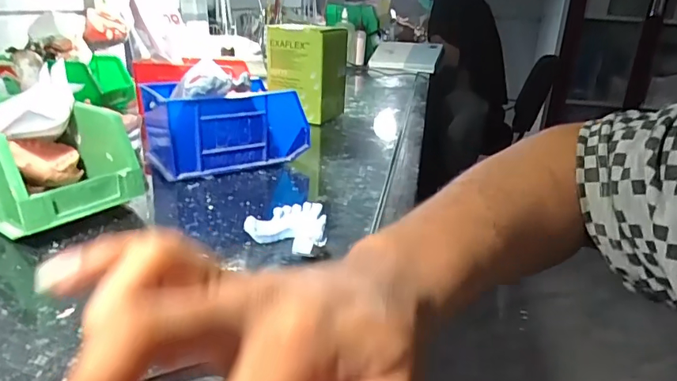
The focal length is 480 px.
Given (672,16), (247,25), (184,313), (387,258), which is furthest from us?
(672,16)

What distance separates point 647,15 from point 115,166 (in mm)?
2304

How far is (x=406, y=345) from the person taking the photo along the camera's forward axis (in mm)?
170

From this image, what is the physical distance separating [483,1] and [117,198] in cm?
246.8

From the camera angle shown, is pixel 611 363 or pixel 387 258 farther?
pixel 611 363

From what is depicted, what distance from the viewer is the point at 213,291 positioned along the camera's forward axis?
16.3 cm

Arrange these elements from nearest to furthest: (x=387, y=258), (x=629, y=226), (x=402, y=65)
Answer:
(x=387, y=258)
(x=629, y=226)
(x=402, y=65)

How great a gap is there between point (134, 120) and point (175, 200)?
0.157m

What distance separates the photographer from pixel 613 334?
1.407m

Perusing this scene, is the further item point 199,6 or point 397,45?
point 397,45

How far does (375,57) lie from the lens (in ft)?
4.909

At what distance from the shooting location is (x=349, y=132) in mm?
756

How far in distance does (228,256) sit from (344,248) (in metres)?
0.092

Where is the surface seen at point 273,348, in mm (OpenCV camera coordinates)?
(-21, 50, 151)

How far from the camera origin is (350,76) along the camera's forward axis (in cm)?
138.7

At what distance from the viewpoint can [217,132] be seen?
1.695 feet

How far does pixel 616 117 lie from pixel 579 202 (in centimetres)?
6.9

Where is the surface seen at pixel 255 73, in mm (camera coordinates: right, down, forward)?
(-210, -293, 1202)

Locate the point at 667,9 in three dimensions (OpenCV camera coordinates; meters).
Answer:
(1.382, -0.762, 2.008)

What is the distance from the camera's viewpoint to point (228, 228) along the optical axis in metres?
0.412

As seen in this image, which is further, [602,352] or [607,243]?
[602,352]

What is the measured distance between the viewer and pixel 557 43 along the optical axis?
205.9cm

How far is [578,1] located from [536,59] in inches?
10.28
